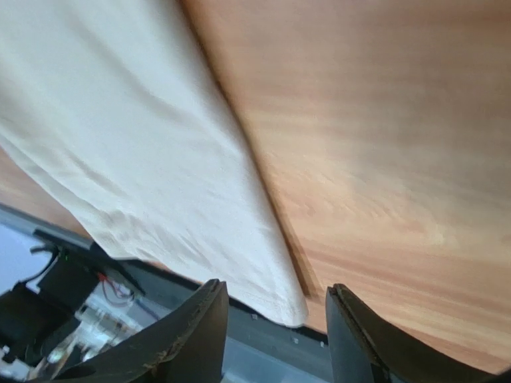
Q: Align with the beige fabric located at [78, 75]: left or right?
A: Left
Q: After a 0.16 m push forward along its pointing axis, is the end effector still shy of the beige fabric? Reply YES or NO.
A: NO
